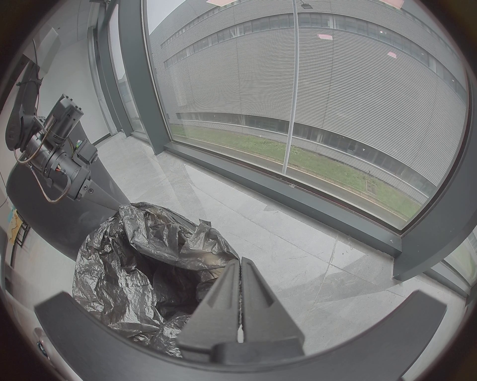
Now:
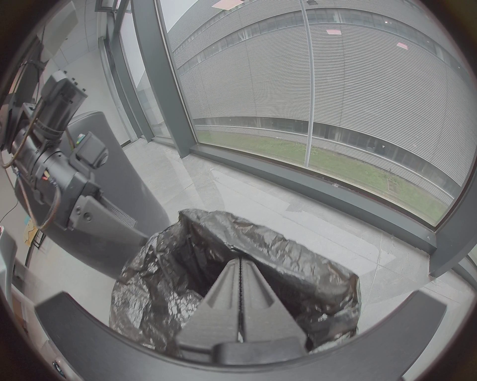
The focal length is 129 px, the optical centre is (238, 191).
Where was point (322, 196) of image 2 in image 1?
[283, 197]
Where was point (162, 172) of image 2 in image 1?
[136, 169]
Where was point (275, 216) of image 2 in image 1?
[235, 215]
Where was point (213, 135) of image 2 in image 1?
[187, 133]
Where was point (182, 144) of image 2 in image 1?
[156, 141]
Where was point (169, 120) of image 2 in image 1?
[143, 118]
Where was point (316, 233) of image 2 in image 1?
[272, 234]
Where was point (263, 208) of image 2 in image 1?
[225, 208]
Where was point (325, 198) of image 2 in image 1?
[286, 199]
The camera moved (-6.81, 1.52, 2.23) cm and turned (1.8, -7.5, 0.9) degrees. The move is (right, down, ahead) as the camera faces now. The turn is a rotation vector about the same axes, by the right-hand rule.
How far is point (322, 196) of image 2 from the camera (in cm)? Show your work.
Same point in image 1: (283, 197)
Lens distortion: too large to triangulate
Depth ≈ 37.1 cm
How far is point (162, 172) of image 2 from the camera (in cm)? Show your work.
Same point in image 1: (136, 169)
Lens distortion: too large to triangulate
Depth ≈ 74.6 cm
